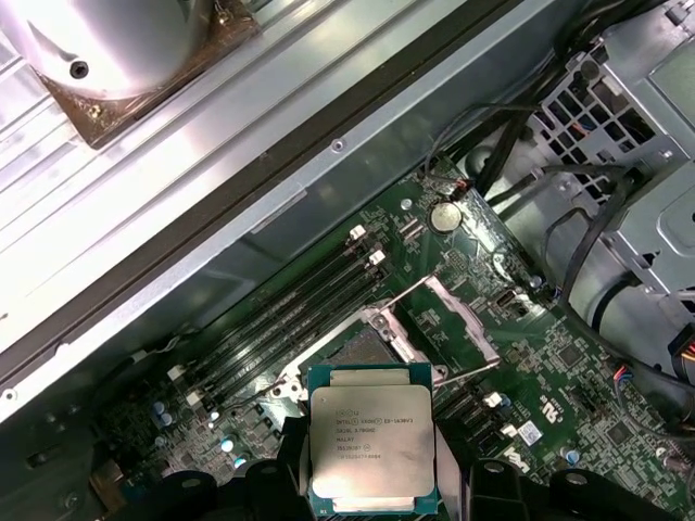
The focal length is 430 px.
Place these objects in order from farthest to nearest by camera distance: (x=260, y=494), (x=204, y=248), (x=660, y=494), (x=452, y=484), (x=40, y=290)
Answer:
1. (x=40, y=290)
2. (x=660, y=494)
3. (x=204, y=248)
4. (x=452, y=484)
5. (x=260, y=494)

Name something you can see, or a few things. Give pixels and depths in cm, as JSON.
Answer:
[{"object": "cpu cover", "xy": [468, 319], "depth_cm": 23.1}]

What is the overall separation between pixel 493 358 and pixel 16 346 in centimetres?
21.2

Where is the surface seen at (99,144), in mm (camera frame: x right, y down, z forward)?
(-186, -91, 319)

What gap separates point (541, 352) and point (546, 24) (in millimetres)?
194

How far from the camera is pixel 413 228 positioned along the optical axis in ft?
0.96

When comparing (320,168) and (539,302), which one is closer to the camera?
(320,168)

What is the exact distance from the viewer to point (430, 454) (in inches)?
5.78

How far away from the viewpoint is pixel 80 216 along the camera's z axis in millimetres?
319

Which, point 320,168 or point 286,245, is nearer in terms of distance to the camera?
point 320,168

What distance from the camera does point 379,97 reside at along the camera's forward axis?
148 millimetres

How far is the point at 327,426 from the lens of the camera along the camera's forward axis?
0.486 feet

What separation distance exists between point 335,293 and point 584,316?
175 mm

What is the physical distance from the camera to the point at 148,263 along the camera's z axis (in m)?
0.14

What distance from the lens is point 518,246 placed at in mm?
290

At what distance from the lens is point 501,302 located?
274mm

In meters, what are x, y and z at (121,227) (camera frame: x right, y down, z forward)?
(-0.168, -0.029, 0.317)

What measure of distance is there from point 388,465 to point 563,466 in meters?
0.19
